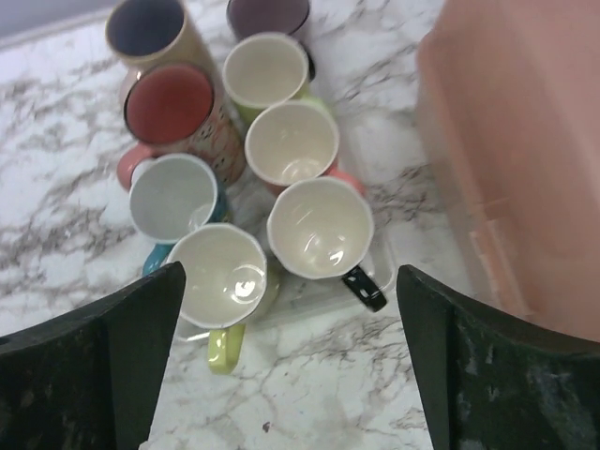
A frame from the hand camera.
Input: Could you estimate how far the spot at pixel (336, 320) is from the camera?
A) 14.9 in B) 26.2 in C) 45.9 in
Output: A
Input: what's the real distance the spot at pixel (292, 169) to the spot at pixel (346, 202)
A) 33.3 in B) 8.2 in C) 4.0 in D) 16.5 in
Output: C
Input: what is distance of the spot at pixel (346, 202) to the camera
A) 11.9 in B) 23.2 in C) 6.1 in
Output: A
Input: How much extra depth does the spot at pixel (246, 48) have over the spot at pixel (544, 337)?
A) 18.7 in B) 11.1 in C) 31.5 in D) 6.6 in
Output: B
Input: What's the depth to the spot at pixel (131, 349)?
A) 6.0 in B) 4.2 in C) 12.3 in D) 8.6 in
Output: B
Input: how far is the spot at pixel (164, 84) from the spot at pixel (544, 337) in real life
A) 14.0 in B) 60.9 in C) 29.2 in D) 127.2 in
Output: A
